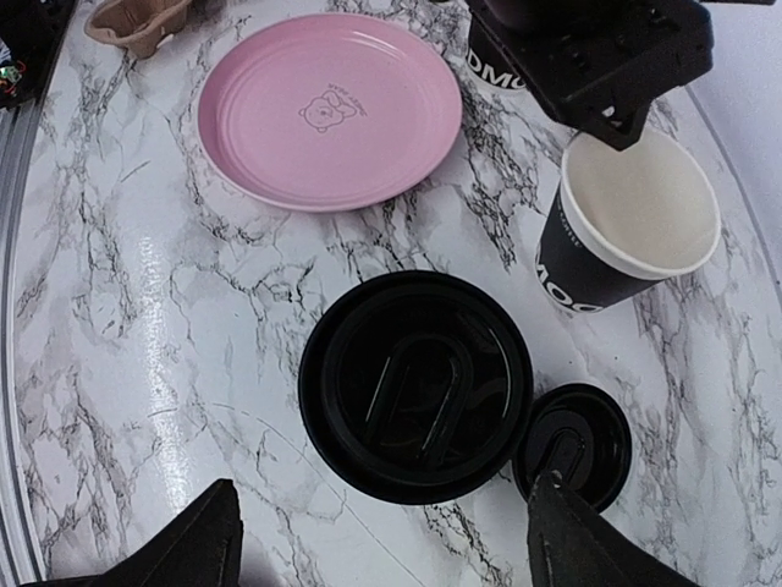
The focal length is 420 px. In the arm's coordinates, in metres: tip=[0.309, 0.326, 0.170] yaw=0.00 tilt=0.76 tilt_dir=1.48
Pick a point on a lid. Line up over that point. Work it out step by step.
Lid: pixel (577, 437)
Spot straight below the gripper: (371, 476)
Error right in the picture ~ 0.145 m
Error up in the picture ~ 0.002 m
Picture right, in the arm's axes = (cos(yaw), sin(yaw)) = (cos(0.00), sin(0.00)) = (1.000, 0.000)
Picture up, in the arm's axes = (-sin(yaw), cos(yaw)) = (0.000, 1.000)
Move = error right * picture right + error up * picture up = 0.145 * (1.000, 0.000) + 0.002 * (0.000, 1.000) = (0.145, 0.002) m
New position = tip + move = (0.309, 0.326) + (0.145, 0.002) = (0.454, 0.328) m
Length of the move = sqrt(0.145**2 + 0.002**2) = 0.145 m
Lined up to begin with (within 0.02 m)? 0.145 >= 0.02, so no
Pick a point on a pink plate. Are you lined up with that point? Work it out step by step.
Pink plate: pixel (330, 113)
Spot straight below the gripper: (371, 476)
Error right in the picture ~ -0.025 m
Error up in the picture ~ 0.244 m
Picture right, in the arm's axes = (cos(yaw), sin(yaw)) = (cos(0.00), sin(0.00)) = (1.000, 0.000)
Picture up, in the arm's axes = (-sin(yaw), cos(yaw)) = (0.000, 1.000)
Move = error right * picture right + error up * picture up = -0.025 * (1.000, 0.000) + 0.244 * (0.000, 1.000) = (-0.025, 0.244) m
New position = tip + move = (0.309, 0.326) + (-0.025, 0.244) = (0.284, 0.570) m
Length of the move = sqrt((-0.025)**2 + 0.244**2) = 0.245 m
Lined up (within 0.02 m)? 0.245 >= 0.02, so no
